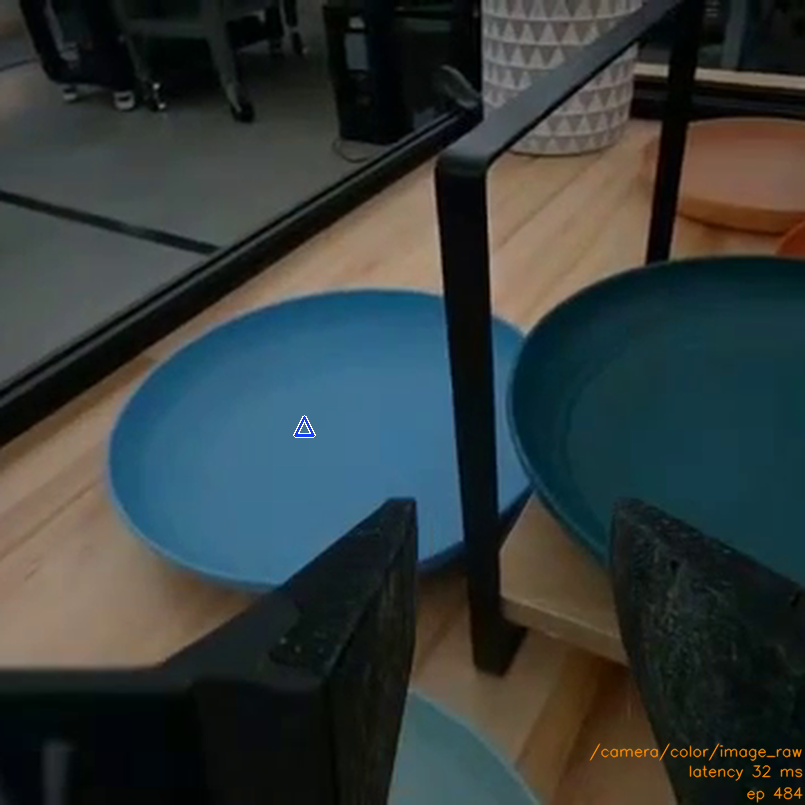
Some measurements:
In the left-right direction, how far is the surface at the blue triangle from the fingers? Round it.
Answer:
Maybe 3 in to the left.
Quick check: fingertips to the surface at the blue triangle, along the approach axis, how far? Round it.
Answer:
Around 9 in forward.
